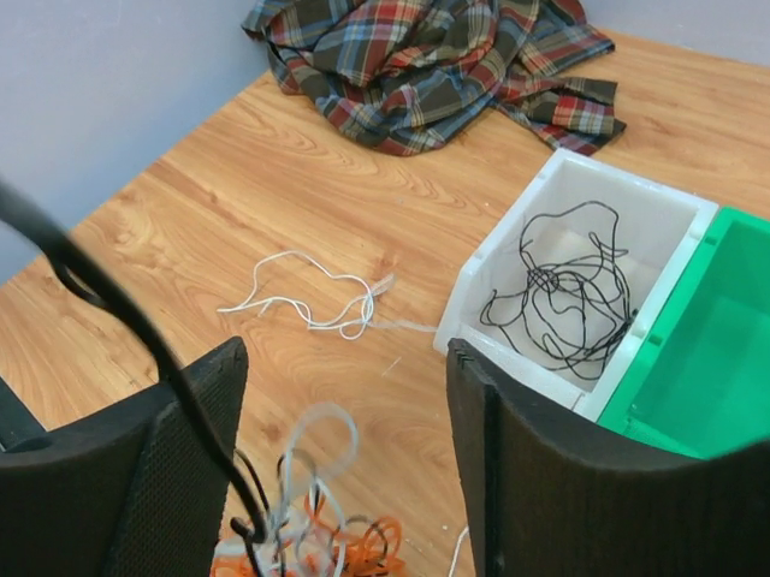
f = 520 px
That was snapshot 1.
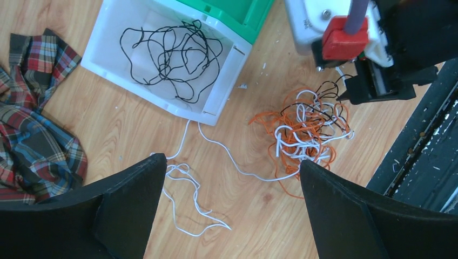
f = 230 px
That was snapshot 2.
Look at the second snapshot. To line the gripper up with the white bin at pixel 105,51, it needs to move 6.7 inches to the left.
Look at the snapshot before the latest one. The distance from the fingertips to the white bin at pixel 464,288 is 8.7 inches.
